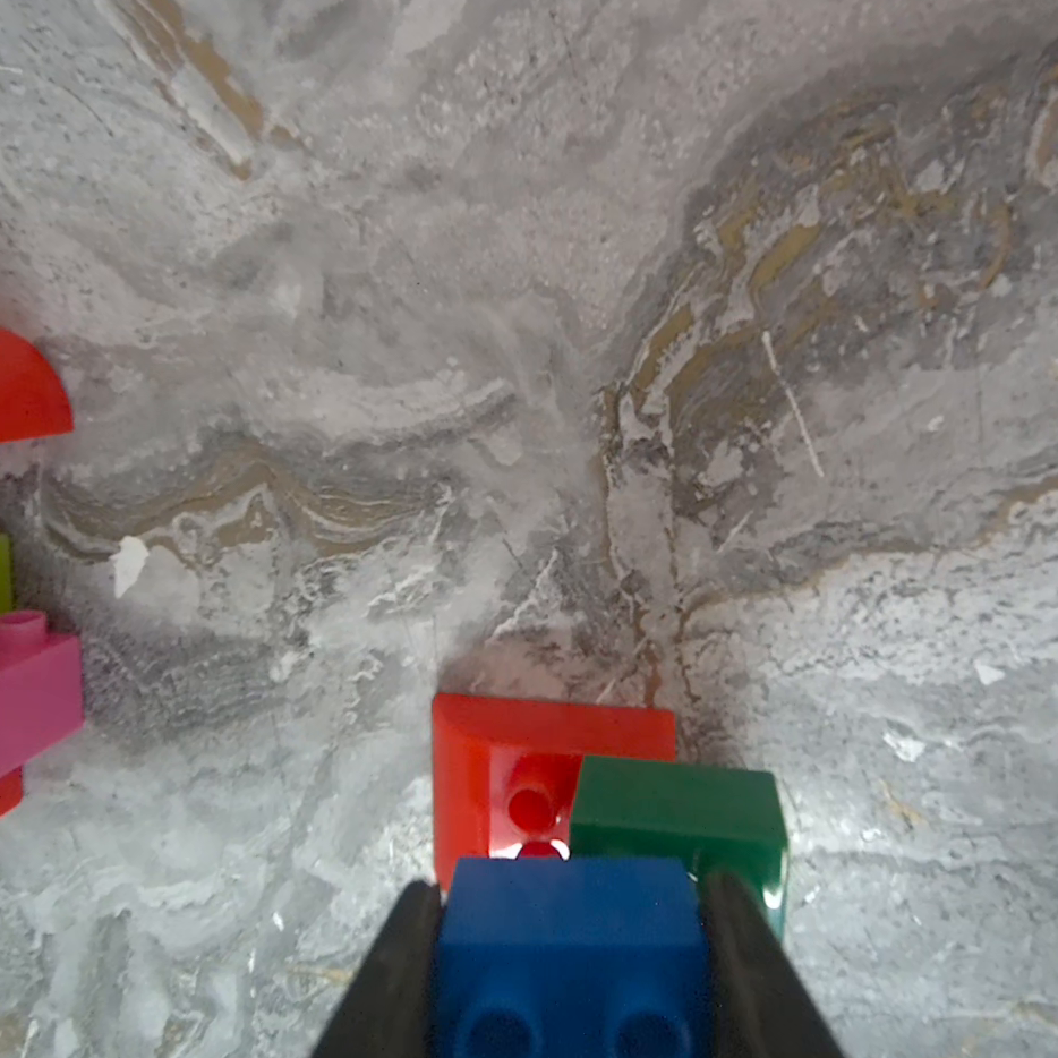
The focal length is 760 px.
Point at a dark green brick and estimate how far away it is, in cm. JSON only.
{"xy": [632, 813], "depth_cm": 11.1}
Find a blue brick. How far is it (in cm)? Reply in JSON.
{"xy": [571, 964], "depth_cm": 7.7}
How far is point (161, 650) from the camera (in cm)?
16.2
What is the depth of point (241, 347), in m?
0.15
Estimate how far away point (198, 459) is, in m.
0.15
